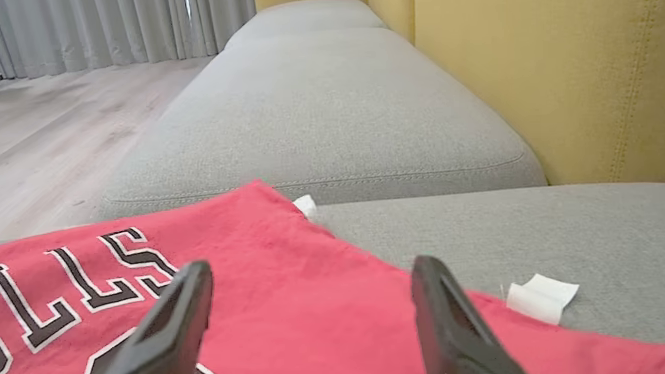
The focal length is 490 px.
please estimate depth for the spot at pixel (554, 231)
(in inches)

approx. 13.6 inches

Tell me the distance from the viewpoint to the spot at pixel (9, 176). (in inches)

approx. 65.3 inches

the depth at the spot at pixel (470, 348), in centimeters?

approx. 8.1 centimeters

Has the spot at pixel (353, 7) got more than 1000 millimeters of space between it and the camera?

yes

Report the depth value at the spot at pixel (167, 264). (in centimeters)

approx. 28.8 centimeters

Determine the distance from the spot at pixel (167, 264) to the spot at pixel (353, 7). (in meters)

approx. 1.912 meters

